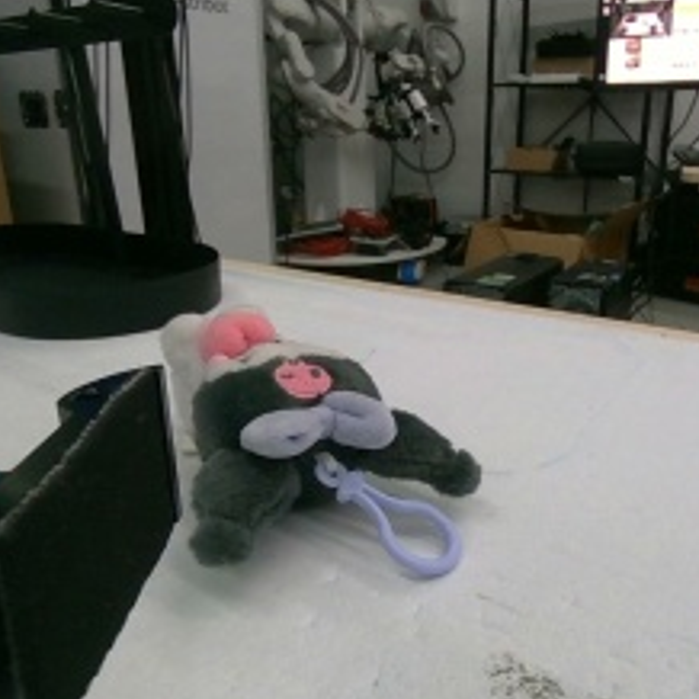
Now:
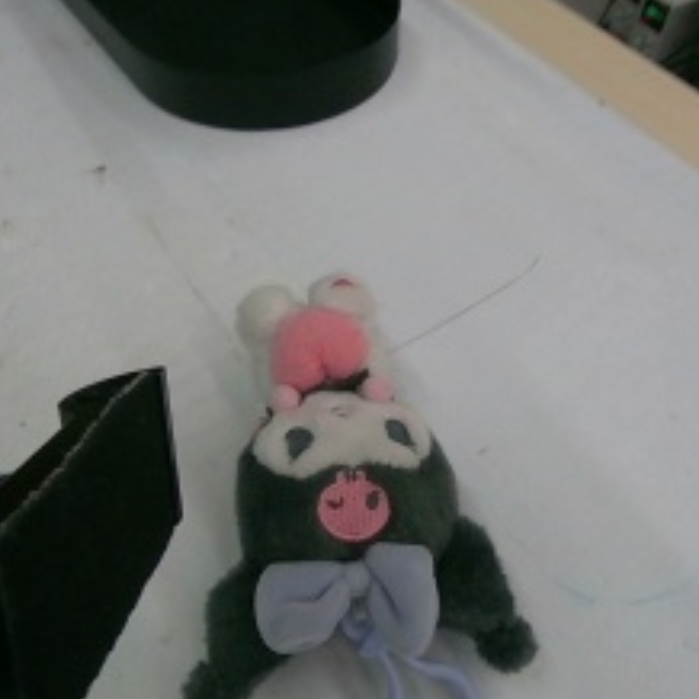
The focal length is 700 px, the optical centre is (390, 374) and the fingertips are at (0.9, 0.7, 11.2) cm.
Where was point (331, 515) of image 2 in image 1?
[287, 383]
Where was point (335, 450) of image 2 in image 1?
[275, 352]
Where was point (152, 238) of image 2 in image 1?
[49, 391]
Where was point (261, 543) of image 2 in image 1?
[237, 416]
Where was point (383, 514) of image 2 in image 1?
[327, 381]
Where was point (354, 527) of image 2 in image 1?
[307, 388]
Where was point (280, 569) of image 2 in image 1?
[258, 419]
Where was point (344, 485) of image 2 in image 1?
[290, 367]
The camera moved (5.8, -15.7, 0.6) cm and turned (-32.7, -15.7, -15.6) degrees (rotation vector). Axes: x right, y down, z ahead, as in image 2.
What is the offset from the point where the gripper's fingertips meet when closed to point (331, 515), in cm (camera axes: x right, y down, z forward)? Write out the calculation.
In image 1: (287, 383)
Lens distortion: small
Corrected for the turn = (287, 383) rotated by (32.7, 15.7, 15.6) degrees = (547, -66)
Disparity in y = -66 - 515 = -581 px
Pixels from centre = -66 - 374 = -440 px
Depth = (focal length * move down - pixels from centre * move ahead) / disparity = (700 * (-15.7) - (-440) * 0.6) / (-581) = (-10990 - (-264)) / (-581) = -10726 / (-581) = 18.5 cm
Right of the camera = (x - centre x) * depth / focal length = (331 - 390) * 18.5 / 700 = -1.6 cm
Down from the camera = (y - centre y) * depth / focal length = (515 - 374) * 18.5 / 700 = 3.7 cm
Offset = (right, down, depth) - fingertips = (-1.6, 3.7, 18.5) - (0.9, 0.7, 11.2) = (-2.5, 3.0, 7.3) cm
Would the fingertips close on that exact spot? no
